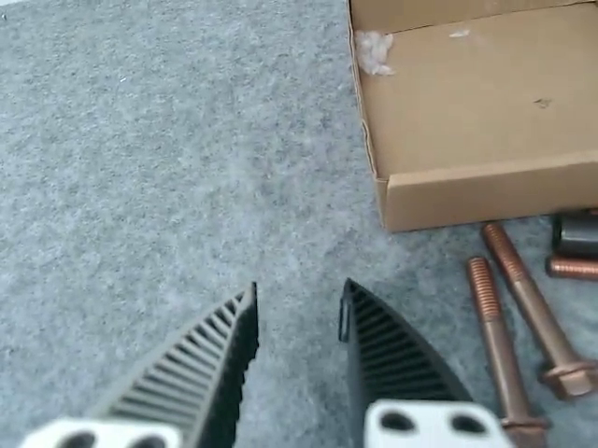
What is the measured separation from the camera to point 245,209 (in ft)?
0.672

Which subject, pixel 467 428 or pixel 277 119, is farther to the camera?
pixel 277 119

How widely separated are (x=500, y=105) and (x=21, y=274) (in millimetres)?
248

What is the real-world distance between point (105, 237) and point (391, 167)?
0.143m

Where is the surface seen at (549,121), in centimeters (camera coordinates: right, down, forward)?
(12.4, -4.8, 20.4)

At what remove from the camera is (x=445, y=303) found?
0.173 m

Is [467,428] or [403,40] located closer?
[467,428]

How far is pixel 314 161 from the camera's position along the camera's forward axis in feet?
0.709

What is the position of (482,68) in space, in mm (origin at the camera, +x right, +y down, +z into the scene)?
(100, -81, 223)

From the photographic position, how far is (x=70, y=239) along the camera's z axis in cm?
20.9

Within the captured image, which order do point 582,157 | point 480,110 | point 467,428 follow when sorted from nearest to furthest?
1. point 467,428
2. point 582,157
3. point 480,110

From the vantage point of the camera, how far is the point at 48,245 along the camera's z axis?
8.25 inches

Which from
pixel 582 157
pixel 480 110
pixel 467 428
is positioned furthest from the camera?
pixel 480 110

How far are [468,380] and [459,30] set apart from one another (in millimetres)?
185

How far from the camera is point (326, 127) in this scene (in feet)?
0.740

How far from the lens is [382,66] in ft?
0.760

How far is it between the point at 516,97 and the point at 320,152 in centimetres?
10.1

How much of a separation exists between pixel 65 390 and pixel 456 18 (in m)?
0.270

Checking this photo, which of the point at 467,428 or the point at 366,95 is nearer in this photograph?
the point at 467,428

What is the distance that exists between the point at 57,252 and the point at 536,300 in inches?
8.33

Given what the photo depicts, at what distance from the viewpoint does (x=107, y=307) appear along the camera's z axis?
191mm

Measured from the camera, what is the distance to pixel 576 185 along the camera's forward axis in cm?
15.5

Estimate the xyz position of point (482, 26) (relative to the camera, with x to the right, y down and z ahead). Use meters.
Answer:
(0.106, -0.109, 0.236)
